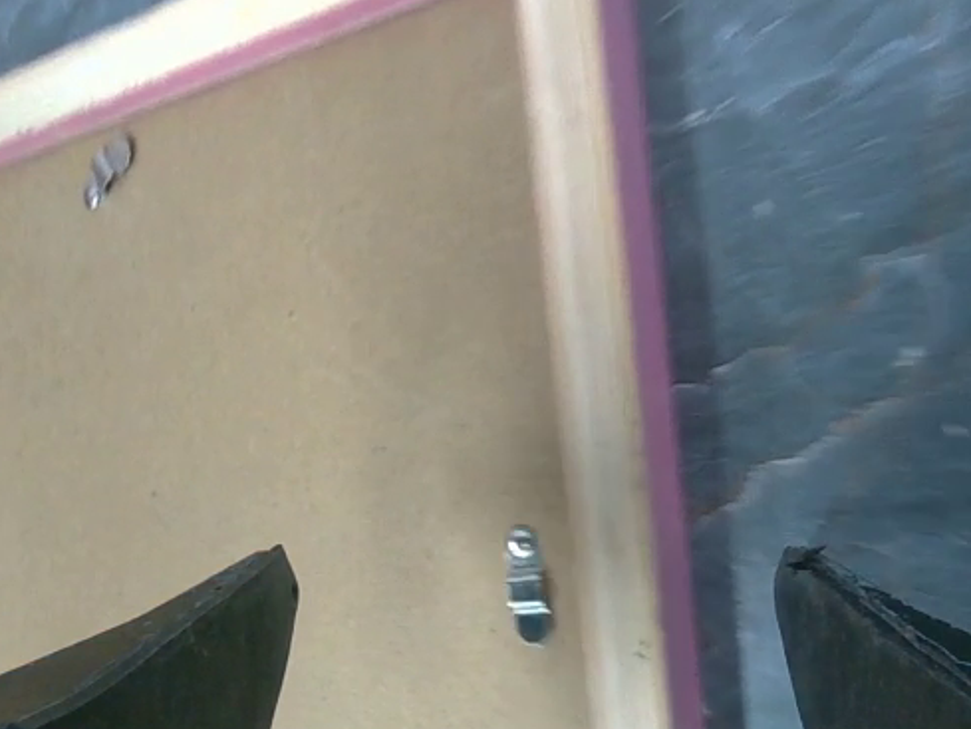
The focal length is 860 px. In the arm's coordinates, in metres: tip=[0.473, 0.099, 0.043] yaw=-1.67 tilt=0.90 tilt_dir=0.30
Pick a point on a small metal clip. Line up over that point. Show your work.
Small metal clip: at (525, 573)
Going straight down, the gripper lands at: (599, 542)
Error right in the picture ≈ -0.018 m
Error up in the picture ≈ -0.008 m
Picture right, in the arm's axes = (cos(yaw), sin(yaw)) = (cos(-1.67), sin(-1.67)) = (-0.099, -0.995)
Picture up, in the arm's axes = (-sin(yaw), cos(yaw)) = (0.995, -0.099)
Move = error right × picture right + error up × picture up = -0.018 × (-0.099, -0.995) + (-0.008) × (0.995, -0.099) = (-0.006, 0.019) m
Goal = tip + move = (0.473, 0.099) + (-0.006, 0.019) = (0.467, 0.118) m
Distance to move = √((-0.006)² + 0.019²) = 0.01992 m
Lined up before the move (within 0.02 m)? 0.01992 < 0.02, so yes
